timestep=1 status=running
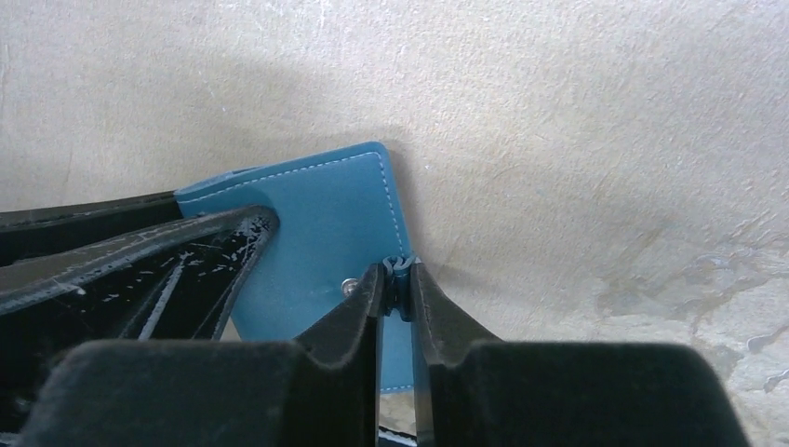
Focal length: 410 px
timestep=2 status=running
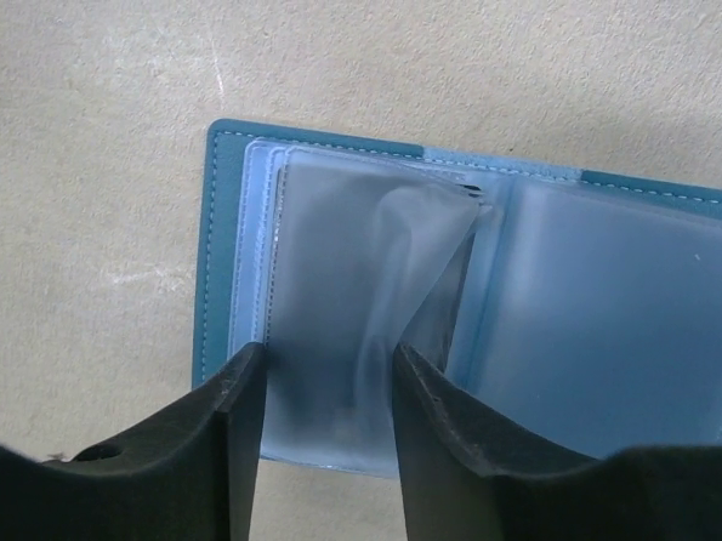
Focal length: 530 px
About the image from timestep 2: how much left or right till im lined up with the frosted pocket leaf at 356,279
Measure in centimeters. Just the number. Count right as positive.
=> +0.8
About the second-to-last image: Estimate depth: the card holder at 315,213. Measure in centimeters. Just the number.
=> 14.6
